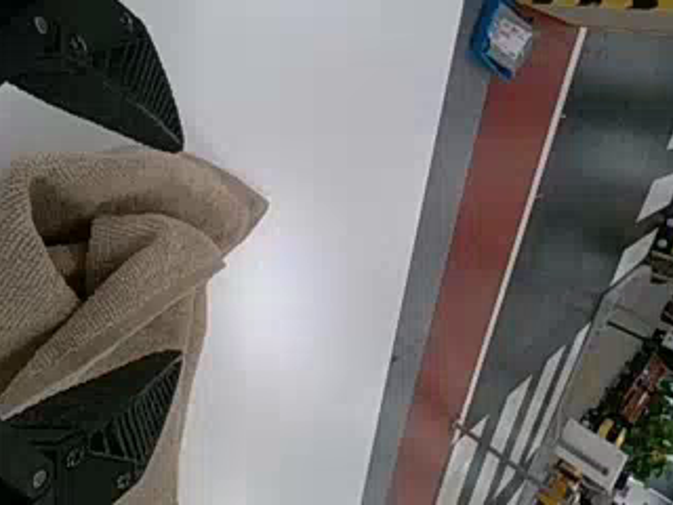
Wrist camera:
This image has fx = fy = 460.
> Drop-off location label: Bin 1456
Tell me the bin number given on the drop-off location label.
Bin 1456
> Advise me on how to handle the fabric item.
Pinch it by an edge or corner and lift it slowly so it can unfold without bunching up.
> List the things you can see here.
A brown cloth, black gripper fingers, a white tabletop, a blue package with a white label, a striped floor, and green plants among clutter.
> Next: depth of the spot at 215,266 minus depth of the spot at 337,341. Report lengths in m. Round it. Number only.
-0.2
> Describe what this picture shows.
A black two-fingered gripper is at a crumpled brown cloth on a white surface, with a grey and red floor, white stripes and some clutter off to the right.
